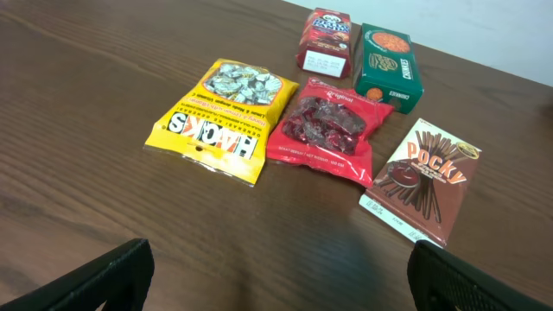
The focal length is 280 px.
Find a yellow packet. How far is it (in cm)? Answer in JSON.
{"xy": [213, 129], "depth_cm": 27.1}
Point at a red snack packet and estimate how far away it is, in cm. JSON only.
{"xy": [317, 139], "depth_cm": 27.4}
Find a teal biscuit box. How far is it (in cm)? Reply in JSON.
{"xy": [386, 77], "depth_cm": 34.7}
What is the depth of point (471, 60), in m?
0.55
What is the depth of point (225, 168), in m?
0.26
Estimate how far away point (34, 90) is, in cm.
29.7
